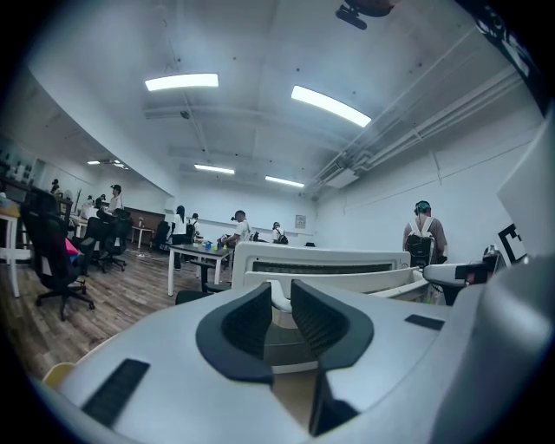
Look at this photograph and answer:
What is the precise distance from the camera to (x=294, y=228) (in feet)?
16.250

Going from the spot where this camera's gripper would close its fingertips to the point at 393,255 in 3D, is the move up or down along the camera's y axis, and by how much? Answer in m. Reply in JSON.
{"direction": "down", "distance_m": 0.029}

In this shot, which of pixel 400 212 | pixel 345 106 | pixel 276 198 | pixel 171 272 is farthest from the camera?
pixel 276 198

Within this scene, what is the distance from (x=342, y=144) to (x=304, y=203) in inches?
109.61

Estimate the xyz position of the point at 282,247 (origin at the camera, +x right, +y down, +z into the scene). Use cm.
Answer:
(0.5, 4.3, 19.6)

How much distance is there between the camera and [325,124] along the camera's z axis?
7.404 ft

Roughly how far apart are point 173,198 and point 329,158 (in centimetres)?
520.2

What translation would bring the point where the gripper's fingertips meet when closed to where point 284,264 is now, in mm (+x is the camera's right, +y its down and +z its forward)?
(2, 17, 89)

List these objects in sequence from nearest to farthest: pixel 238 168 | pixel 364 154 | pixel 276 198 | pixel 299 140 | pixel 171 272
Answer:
pixel 171 272 → pixel 364 154 → pixel 299 140 → pixel 238 168 → pixel 276 198

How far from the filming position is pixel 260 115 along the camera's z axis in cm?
219.0

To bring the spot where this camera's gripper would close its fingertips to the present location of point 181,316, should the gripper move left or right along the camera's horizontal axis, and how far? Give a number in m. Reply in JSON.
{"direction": "left", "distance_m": 0.056}

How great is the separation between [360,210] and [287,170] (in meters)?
2.493

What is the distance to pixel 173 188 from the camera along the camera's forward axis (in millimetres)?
3689

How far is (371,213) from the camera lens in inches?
106.27

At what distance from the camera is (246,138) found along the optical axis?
290.6cm

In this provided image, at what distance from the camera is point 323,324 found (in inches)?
2.54

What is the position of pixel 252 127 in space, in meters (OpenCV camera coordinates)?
(-0.560, -1.996, 2.464)

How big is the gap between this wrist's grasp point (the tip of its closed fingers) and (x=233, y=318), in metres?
0.062

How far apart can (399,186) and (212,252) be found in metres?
3.550

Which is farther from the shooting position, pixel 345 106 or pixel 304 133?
pixel 304 133

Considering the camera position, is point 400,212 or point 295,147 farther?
point 295,147

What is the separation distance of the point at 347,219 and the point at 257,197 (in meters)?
3.097

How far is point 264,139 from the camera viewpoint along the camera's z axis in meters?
2.901

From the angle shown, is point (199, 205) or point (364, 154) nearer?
point (364, 154)

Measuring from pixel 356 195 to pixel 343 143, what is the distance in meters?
1.437

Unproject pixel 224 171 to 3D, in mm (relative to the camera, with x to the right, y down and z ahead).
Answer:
(-1517, -1336, 3374)

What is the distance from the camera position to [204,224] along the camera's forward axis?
163.30 inches
